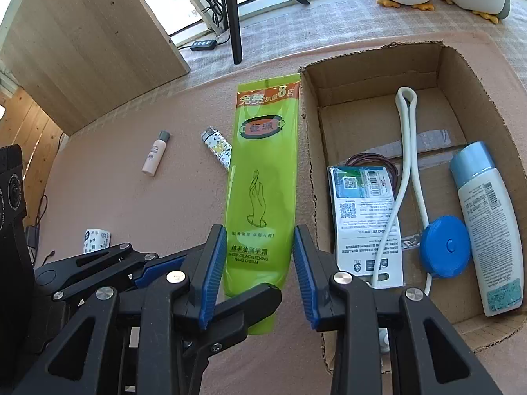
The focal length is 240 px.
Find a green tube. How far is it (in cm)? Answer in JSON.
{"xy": [262, 168], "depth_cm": 12.0}
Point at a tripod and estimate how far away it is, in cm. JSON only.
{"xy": [230, 13], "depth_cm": 32.0}
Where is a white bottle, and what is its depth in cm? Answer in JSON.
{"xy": [154, 158], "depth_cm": 32.6}
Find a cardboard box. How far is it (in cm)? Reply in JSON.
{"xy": [347, 94], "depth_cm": 23.9}
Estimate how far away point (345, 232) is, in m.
0.171
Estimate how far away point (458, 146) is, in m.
0.175
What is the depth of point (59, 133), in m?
0.638
